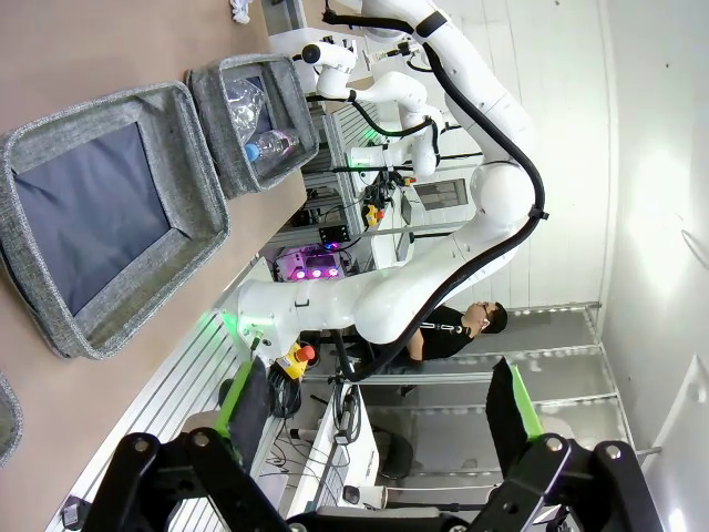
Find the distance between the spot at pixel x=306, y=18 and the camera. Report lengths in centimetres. 148.5 centimetres
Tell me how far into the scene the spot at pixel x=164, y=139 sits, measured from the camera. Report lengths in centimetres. 47.1 centimetres
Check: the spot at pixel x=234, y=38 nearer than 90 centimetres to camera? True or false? true
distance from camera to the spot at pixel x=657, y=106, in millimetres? 1963 millimetres
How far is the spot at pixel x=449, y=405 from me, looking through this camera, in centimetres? 315.9 centimetres
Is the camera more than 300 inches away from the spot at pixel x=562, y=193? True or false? false
